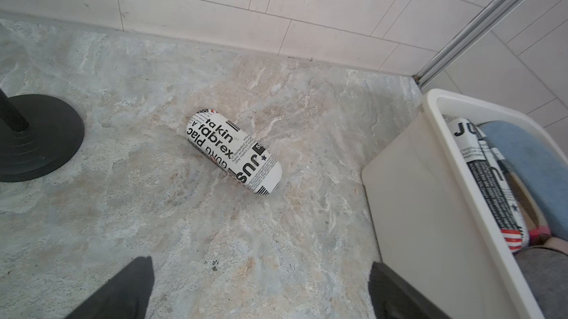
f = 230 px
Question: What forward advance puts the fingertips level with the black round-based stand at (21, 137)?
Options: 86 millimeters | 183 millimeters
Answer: 183 millimeters

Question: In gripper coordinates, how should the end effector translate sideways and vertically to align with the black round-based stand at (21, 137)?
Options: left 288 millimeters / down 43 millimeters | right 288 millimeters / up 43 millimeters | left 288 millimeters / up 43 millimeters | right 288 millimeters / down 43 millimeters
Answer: left 288 millimeters / down 43 millimeters

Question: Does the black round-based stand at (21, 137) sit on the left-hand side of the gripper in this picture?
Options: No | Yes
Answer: Yes

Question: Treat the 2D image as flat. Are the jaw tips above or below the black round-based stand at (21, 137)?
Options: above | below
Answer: below

